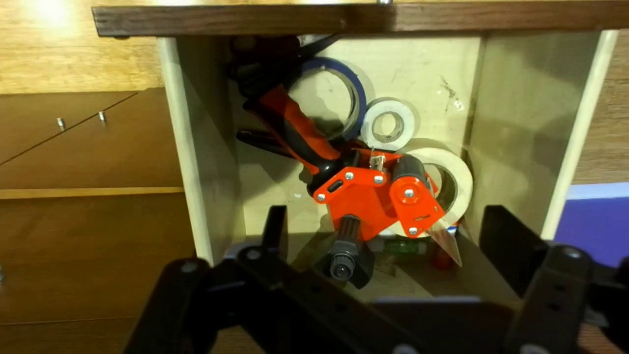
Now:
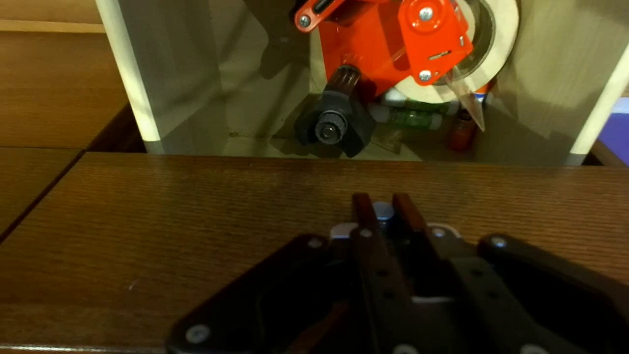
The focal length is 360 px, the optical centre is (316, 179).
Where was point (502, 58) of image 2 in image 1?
[466, 204]
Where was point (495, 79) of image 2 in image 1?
[463, 217]
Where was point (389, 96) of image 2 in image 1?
[383, 233]
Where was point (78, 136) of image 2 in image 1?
hidden
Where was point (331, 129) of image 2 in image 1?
[343, 269]
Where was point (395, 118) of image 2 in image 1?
[389, 248]
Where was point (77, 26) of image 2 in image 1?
[124, 189]
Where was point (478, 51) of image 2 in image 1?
[446, 197]
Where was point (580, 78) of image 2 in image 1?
hidden
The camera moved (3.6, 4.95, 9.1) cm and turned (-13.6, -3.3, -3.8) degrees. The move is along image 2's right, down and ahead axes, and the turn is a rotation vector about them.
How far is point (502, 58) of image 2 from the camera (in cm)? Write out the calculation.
In image 1: (466, 204)
Lens distortion: small
With the camera's turn undone = (466, 204) rotated by (13.6, 3.3, 3.8) degrees = (493, 129)
Parallax in y = 129 − 58 = 71 px
Pixels from centre = 129 − 179 = -50 px
Depth = (focal length × move down − pixels from centre × move ahead) / parallax = (360 × 4.95 − (-50) × 9.1) / 71 = (1782 − (-455)) / 71 = 2237 / 71 = 31.5 cm
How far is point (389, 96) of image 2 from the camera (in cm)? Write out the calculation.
In image 1: (383, 233)
Lens distortion: small
With the camera's turn undone = (383, 233) rotated by (13.6, 3.3, 3.8) degrees = (403, 152)
Parallax in y = 152 − 96 = 56 px
Pixels from centre = 152 − 179 = -27 px
Depth = (focal length × move down − pixels from centre × move ahead) / parallax = (360 × 4.95 − (-27) × 9.1) / 56 = (1782 − (-245.7)) / 56 = 2027.7 / 56 = 36.2 cm
